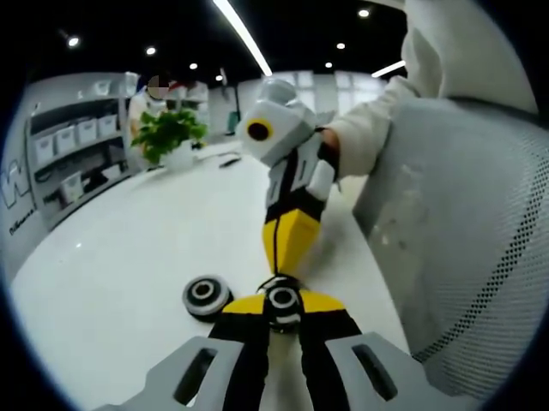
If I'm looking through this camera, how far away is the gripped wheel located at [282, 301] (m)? roughly 0.126 m
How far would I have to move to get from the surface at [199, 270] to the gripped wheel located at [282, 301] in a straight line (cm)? roughly 10.7 cm
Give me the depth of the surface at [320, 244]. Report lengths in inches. roughly 8.1 in
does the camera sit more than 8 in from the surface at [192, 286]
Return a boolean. false
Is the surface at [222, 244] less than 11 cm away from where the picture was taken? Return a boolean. false
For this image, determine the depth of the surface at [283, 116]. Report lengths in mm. roughly 162 mm
